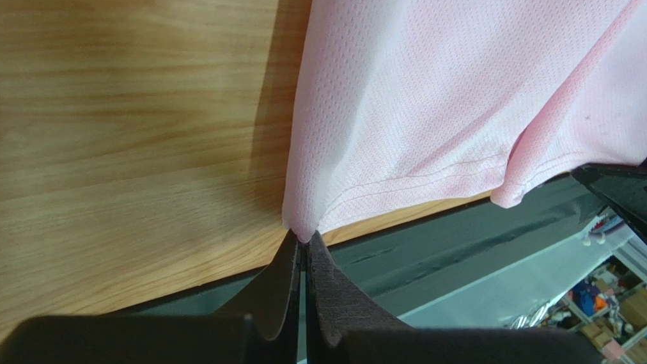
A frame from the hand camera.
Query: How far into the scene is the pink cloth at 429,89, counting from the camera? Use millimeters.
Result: Approximately 137 millimeters.
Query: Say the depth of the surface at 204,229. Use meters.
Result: Approximately 0.137 meters.
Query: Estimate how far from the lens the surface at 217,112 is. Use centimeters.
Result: Approximately 10.6 centimeters.
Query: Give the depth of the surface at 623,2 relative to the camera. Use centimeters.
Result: Approximately 15.0 centimeters.
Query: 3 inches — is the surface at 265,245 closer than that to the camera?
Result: No.
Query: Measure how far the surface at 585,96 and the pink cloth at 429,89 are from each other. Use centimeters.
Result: Approximately 10.7 centimeters.
